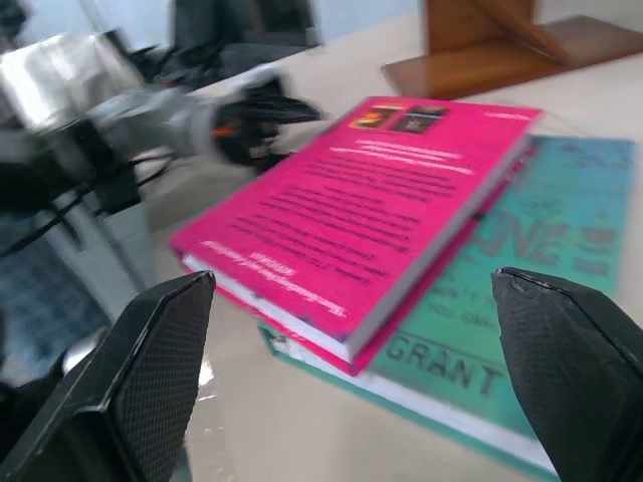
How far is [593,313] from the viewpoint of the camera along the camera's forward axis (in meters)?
0.069

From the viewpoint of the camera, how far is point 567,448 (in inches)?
2.73

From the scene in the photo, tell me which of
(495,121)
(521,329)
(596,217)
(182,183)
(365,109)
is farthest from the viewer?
(182,183)

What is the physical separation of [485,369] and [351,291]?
0.068 m

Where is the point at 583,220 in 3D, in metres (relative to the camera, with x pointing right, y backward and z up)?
(0.154, -0.226, 0.013)

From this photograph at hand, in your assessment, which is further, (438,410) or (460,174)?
(460,174)

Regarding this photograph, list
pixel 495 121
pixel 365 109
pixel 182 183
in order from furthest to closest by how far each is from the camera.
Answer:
pixel 182 183, pixel 365 109, pixel 495 121

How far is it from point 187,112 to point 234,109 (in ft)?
0.178

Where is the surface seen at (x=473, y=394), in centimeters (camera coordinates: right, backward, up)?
(6.7, -16.6, -6.4)

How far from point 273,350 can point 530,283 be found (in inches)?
7.36

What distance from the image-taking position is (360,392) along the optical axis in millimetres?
211

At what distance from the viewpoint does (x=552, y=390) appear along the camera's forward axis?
0.243 ft

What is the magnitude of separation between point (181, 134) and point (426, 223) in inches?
10.61

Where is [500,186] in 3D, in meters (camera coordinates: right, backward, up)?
(0.126, -0.269, 0.039)

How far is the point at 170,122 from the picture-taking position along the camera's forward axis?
38.2 centimetres

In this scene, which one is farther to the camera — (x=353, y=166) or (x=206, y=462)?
(x=353, y=166)

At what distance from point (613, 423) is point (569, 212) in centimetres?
21.0

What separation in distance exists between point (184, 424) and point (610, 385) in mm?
75

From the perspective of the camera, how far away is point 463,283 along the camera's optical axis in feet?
0.703

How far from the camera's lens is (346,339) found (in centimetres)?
17.0

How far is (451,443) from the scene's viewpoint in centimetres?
18.0

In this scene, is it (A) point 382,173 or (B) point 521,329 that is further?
(A) point 382,173

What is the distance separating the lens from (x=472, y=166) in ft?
0.807
